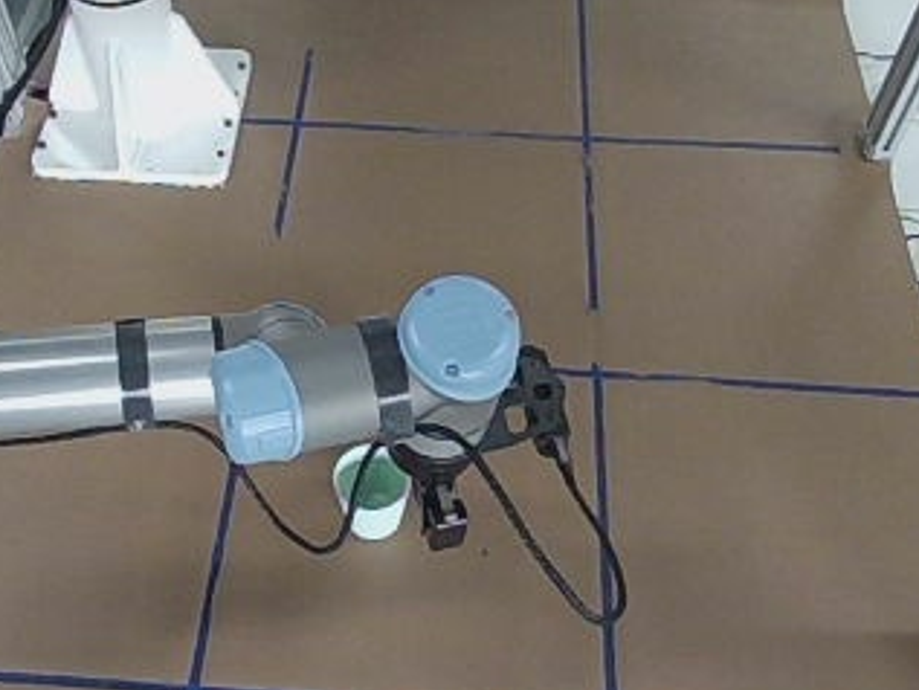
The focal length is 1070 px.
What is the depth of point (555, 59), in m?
1.57
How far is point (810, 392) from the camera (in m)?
1.23
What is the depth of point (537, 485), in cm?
115.7
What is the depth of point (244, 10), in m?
1.63
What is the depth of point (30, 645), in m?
1.05
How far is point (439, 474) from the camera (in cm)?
81.1
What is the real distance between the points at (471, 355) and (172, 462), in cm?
60.1
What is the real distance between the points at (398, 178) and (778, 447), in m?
0.59
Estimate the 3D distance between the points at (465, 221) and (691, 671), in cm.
63.0
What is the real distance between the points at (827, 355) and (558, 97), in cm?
53.3
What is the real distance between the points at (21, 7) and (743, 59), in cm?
101.1
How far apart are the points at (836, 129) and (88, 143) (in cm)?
102.0
